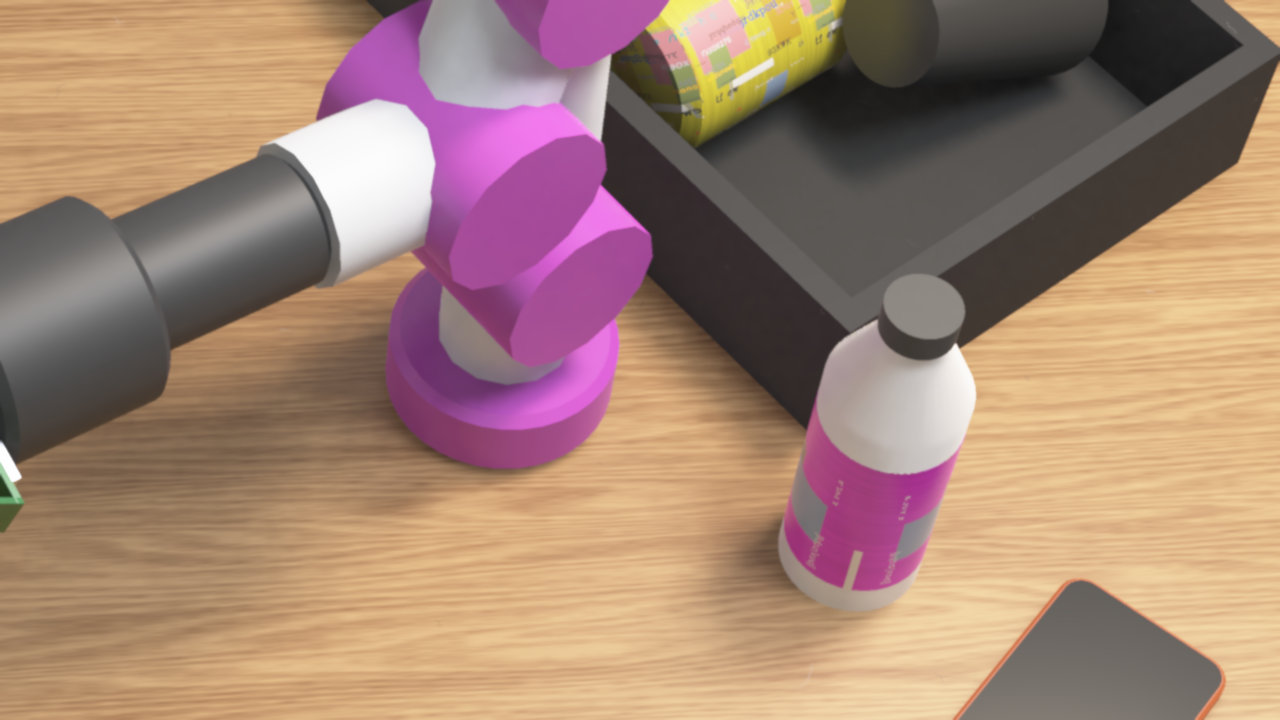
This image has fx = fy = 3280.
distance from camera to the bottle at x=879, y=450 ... 1.22m
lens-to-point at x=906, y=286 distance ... 1.20m
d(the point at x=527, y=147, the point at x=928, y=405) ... 0.19m
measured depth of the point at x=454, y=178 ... 1.13m
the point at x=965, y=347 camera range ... 1.39m
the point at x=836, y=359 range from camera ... 1.23m
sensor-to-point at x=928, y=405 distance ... 1.21m
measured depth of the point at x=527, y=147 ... 1.12m
